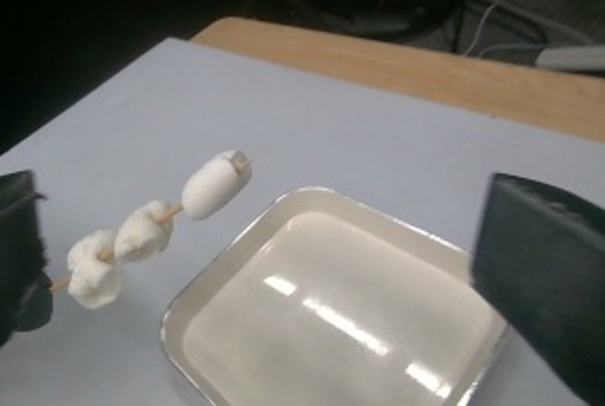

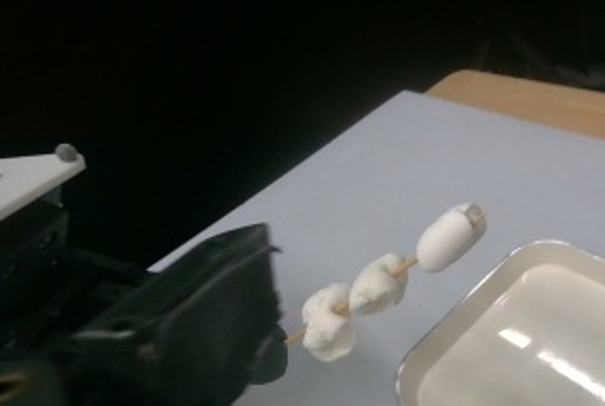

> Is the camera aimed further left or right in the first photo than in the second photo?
right
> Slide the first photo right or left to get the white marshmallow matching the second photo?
right
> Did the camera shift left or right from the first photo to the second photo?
left
